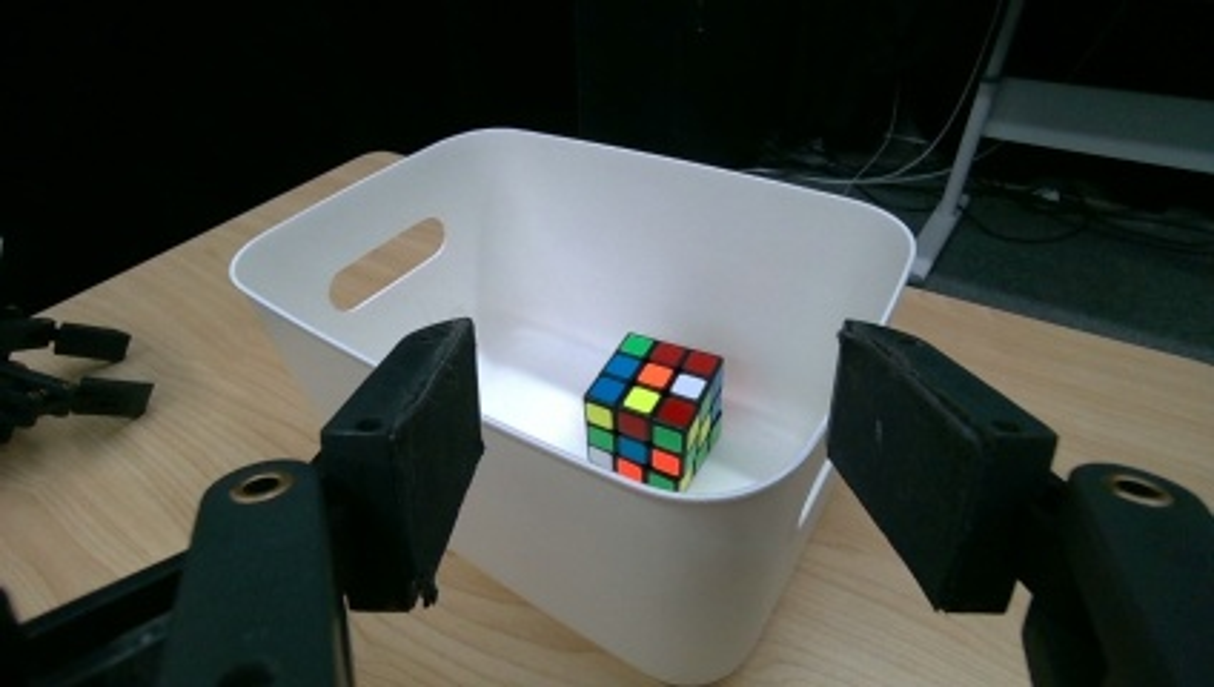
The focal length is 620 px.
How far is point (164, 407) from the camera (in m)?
0.42
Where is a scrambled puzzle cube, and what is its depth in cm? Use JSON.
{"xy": [654, 410], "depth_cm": 30.5}
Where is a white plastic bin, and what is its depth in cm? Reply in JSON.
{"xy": [574, 184], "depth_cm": 35.7}
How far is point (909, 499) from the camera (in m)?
0.08
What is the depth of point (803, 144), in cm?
211.7
